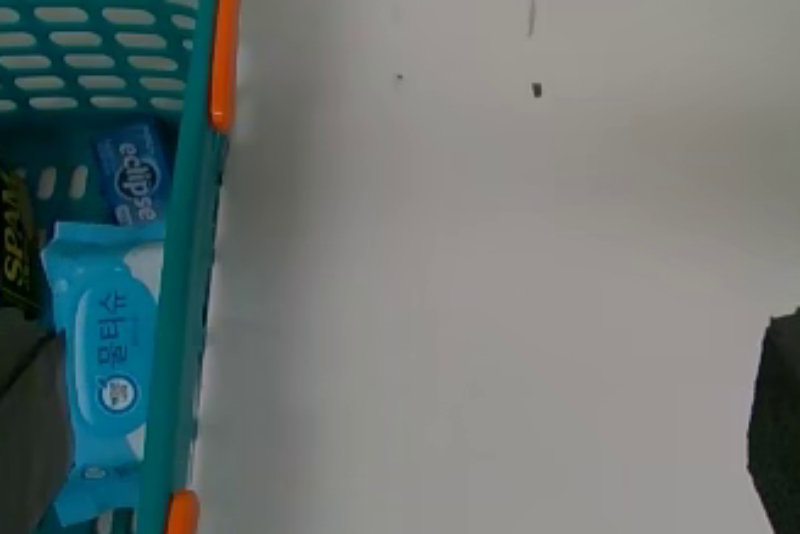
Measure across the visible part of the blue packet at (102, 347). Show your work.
Physical size: about 14.1 cm
Edge pixels: (102, 225), (102, 510)
Size in pixels = 510 - 225 = 285 px
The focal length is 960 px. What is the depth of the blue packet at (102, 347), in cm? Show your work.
Distance from the camera = focal length * physical size / size in pixels = 960 * 14.1 / 285 = 47.5 cm
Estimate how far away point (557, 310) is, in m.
0.367
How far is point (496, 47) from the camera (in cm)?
40.4
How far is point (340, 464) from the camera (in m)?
0.348
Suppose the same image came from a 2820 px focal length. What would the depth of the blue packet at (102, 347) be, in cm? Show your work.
Distance from the camera = focal length * physical size / size in pixels = 2820 * 14.1 / 285 = 139.5 cm
